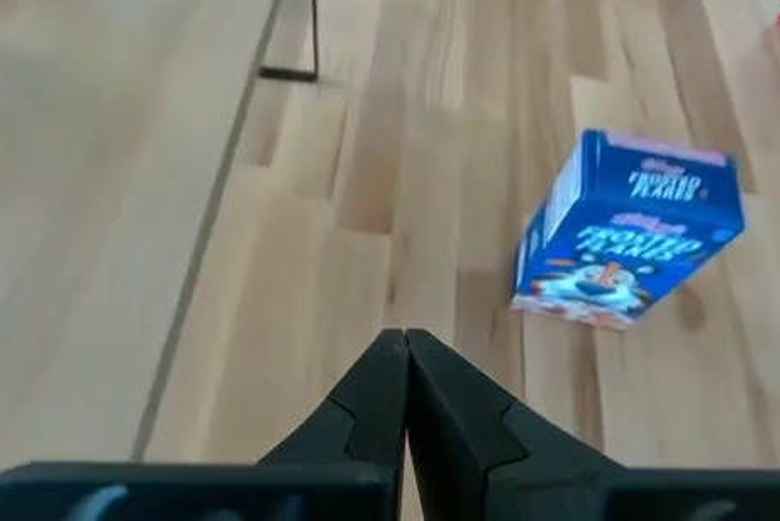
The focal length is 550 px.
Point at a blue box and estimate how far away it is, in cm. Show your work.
Position in the image: (640, 214)
Edge pixels: (535, 215), (720, 250)
Span in pixels = sqrt((720 - 535)^2 + (250 - 215)^2) = 188 px
True span ≈ 9.2 cm
Distance from the camera = focal length * true span / span in pixels = 550 * 9.2 / 188 = 26.9 cm
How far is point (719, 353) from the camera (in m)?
0.339
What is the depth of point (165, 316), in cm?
18.1
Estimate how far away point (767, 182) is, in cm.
40.8
